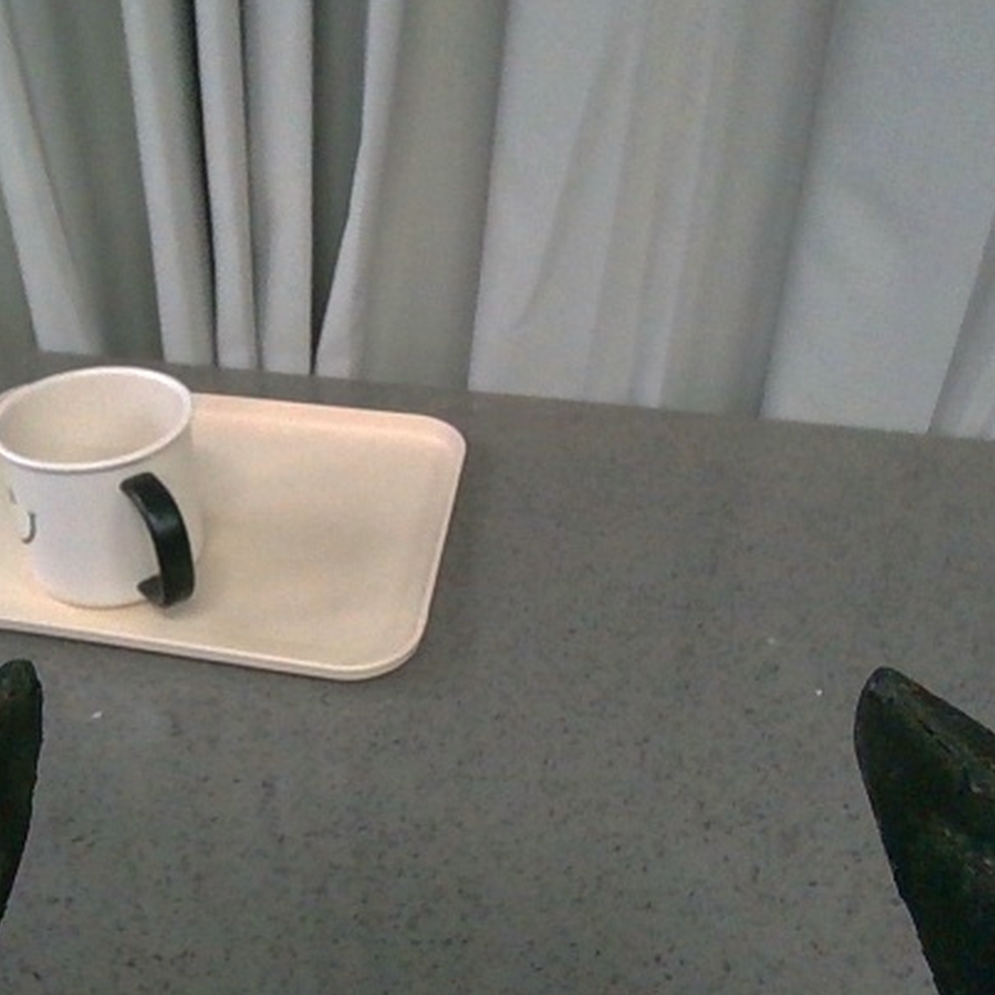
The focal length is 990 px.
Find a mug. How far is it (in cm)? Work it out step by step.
Pixel: (90, 439)
Edge pixels: (86, 370), (106, 605)
Span in pixels = √((106 − 86)² + (605 − 370)²) = 236 px
True span ≈ 11.9 cm
Depth = focal length × true span / span in pixels = 990 × 11.9 / 236 = 49.9 cm
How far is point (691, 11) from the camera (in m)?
0.51
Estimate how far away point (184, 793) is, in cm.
39.2
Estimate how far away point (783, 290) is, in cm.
60.7
